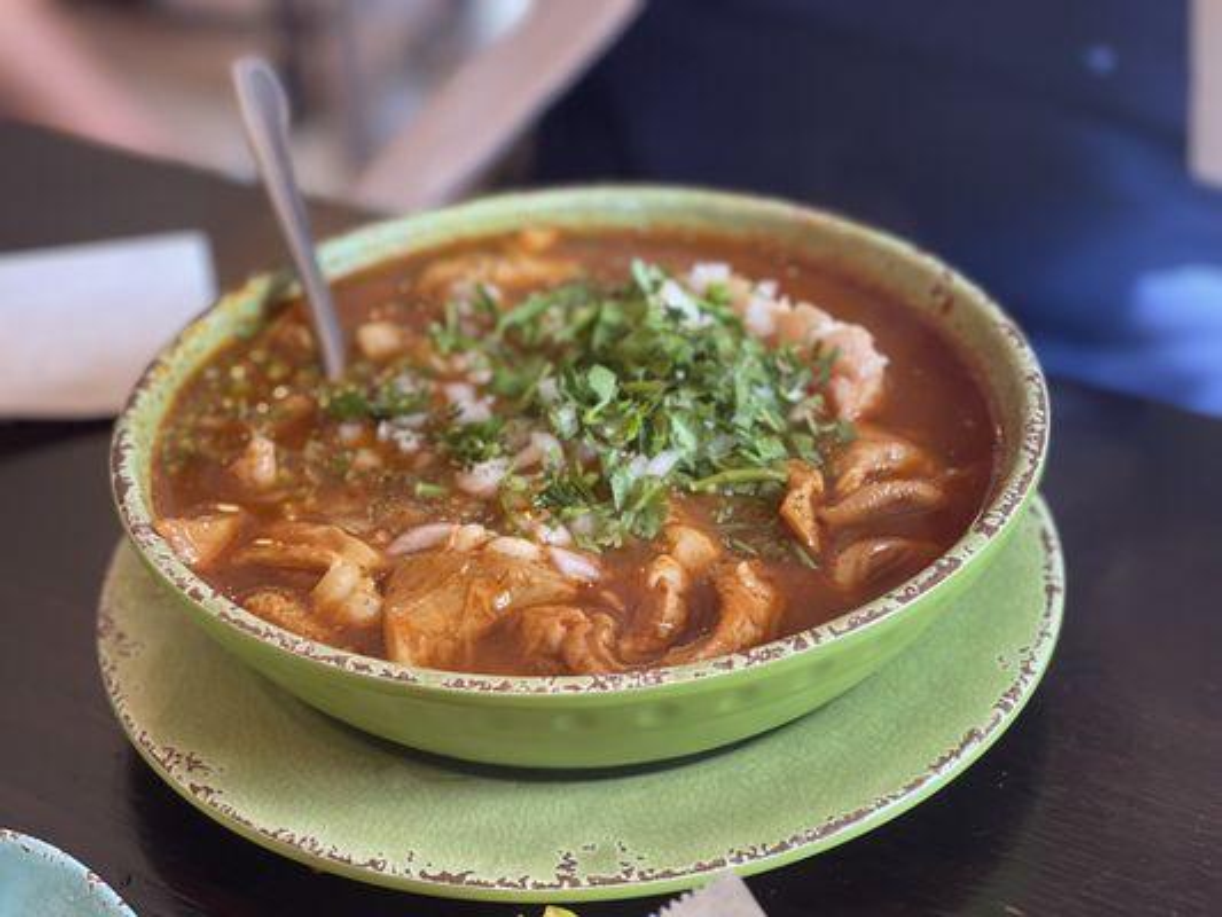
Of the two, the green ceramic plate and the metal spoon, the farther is the metal spoon.
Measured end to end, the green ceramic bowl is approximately 0.20 metres.
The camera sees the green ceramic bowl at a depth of 0.49 metres.
